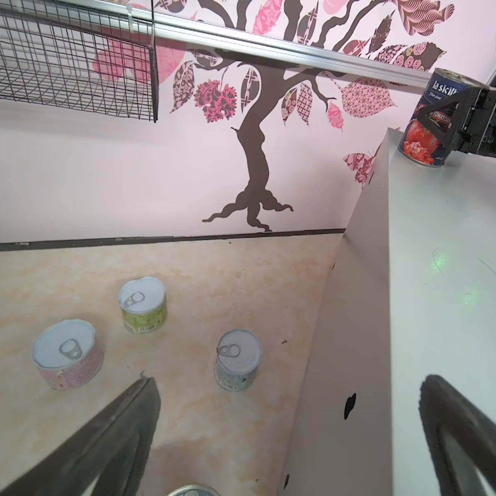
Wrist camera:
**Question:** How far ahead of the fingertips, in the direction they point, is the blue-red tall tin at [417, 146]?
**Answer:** That'd be 14 inches.

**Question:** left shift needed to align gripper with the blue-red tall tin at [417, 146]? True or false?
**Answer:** false

